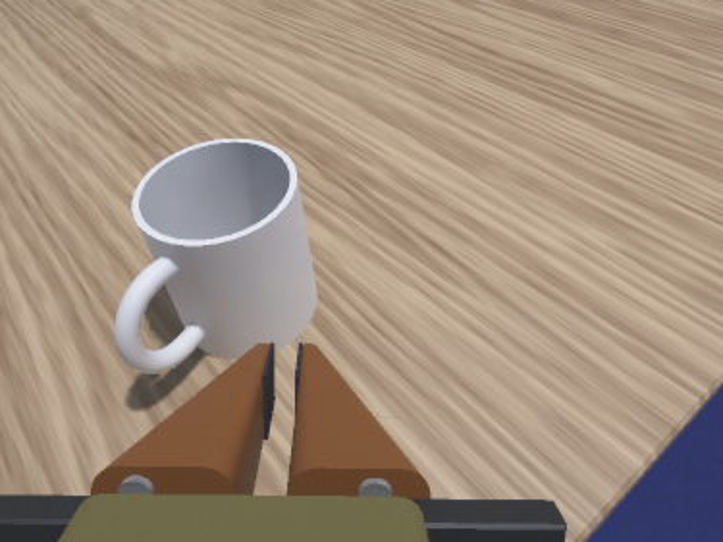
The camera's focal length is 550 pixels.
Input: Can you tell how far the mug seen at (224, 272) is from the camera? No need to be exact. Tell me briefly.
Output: The distance between the lens and the mug seen at (224, 272) is 22 cm.
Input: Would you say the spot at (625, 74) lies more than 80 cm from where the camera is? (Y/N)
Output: N
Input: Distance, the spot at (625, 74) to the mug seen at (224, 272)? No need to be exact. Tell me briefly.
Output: Between the spot at (625, 74) and the mug seen at (224, 272), the distance is 36 cm.
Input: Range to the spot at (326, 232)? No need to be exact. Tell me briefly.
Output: Along the camera's viewing axis, the spot at (326, 232) is 33 cm out.
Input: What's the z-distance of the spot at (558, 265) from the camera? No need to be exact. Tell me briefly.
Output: The spot at (558, 265) is at a depth of 30 cm.
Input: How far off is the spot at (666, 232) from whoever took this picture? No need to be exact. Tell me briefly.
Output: From the viewpoint of this photo, the spot at (666, 232) is 31 cm away.
